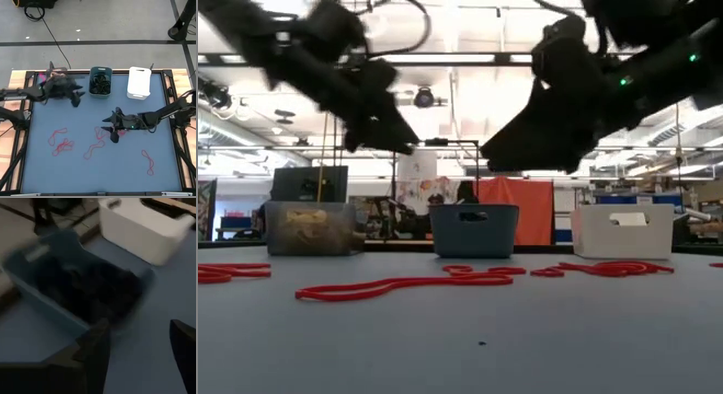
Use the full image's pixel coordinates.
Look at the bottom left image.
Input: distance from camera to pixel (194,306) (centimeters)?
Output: 31.6 centimeters
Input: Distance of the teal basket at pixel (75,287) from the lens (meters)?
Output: 0.275 meters
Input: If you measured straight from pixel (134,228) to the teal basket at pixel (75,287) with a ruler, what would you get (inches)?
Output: 7.3 inches
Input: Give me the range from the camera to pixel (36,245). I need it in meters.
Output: 0.304 meters
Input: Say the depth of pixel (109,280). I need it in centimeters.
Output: 30.1 centimeters
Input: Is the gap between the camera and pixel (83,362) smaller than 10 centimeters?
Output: yes
